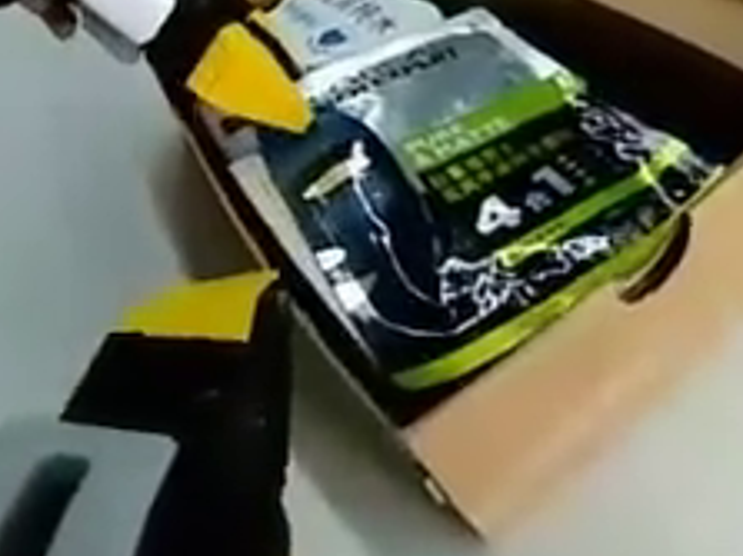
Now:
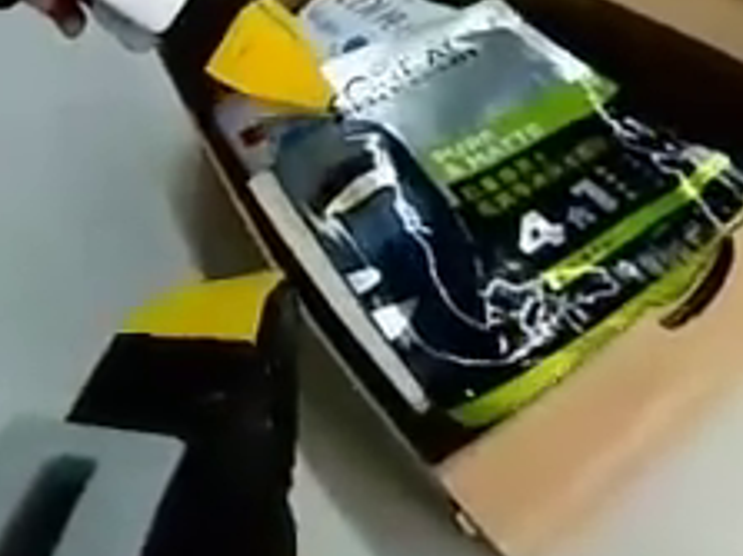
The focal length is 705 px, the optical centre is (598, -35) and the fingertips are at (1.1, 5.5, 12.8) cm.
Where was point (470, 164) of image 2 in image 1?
[438, 154]
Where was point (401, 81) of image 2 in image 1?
[379, 74]
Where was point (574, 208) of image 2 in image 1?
[533, 192]
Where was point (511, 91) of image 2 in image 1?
[484, 88]
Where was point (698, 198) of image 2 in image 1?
[654, 183]
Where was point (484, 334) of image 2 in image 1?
[437, 308]
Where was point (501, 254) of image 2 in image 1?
[458, 235]
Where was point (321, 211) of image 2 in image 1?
[298, 194]
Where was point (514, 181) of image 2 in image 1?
[480, 169]
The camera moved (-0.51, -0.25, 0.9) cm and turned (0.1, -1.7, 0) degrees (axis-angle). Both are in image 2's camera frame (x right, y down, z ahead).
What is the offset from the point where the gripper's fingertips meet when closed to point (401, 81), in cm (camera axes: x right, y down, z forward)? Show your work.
Same point in image 1: (379, 74)
Lens distortion: small
Without the rotation = (379, 74) rotated by (-0.1, 1.7, 0) degrees = (402, 74)
Disparity in y = 74 - 81 = -7 px, too small to triangulate
Depth by eye: about 26.0 cm
Right of the camera: about -7.5 cm
Down from the camera: about 4.5 cm
From the fingertips = (right, down, depth) - fingertips = (-7.5, 4.5, 26.0) - (1.1, 5.5, 12.8) = (-8.6, -1.0, 13.2) cm
Between the fingers? no
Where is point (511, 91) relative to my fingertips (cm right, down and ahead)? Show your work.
Same point in image 1: (484, 88)
Lens distortion: small
Without the rotation = (484, 88) rotated by (-0.1, 1.7, 0) degrees = (505, 89)
Disparity in x = 505 - 511 = -6 px, too small to triangulate
Depth by eye: about 25.3 cm
Right of the camera = (x - centre x) * depth / focal length = (511 - 598) * 25.3 / 705 = -3.1 cm
Down from the camera = (y - centre y) * depth / focal length = (91 - (-35)) * 25.3 / 705 = 4.5 cm
From the fingertips = (right, down, depth) - fingertips = (-3.1, 4.5, 25.3) - (1.1, 5.5, 12.8) = (-4.2, -1.0, 12.5) cm
Between the fingers? no
